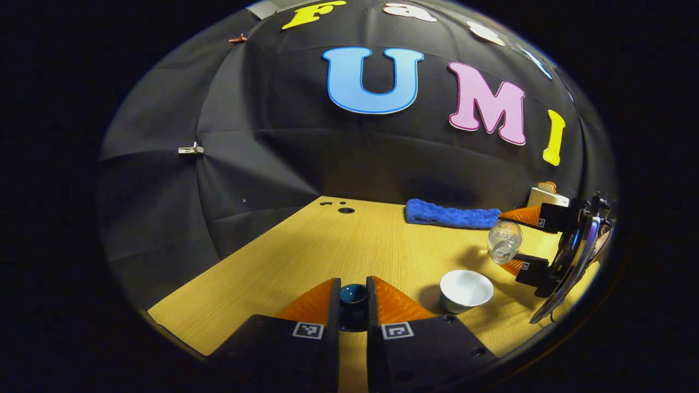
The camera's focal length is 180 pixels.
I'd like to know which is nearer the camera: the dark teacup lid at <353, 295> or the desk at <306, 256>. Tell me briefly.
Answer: That would be the dark teacup lid.
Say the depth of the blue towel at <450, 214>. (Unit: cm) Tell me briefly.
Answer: About 50.6 cm.
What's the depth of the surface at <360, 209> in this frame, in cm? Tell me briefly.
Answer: Approximately 60.1 cm.
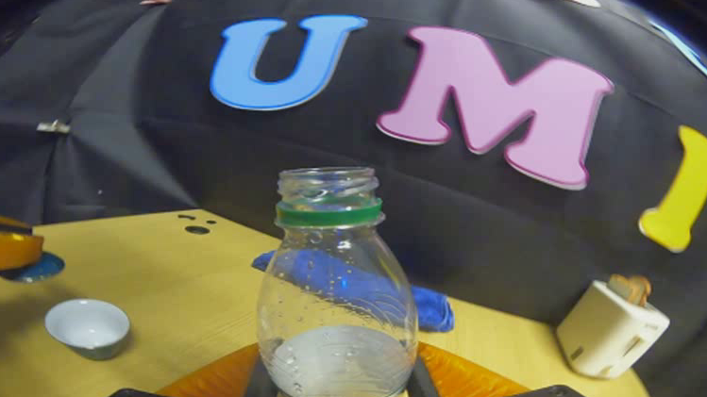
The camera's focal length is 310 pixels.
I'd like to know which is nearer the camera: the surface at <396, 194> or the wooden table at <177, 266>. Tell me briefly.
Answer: That would be the wooden table at <177, 266>.
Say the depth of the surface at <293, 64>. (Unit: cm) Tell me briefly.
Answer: About 54.6 cm.
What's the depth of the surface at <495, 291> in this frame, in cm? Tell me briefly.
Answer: Approximately 53.3 cm.
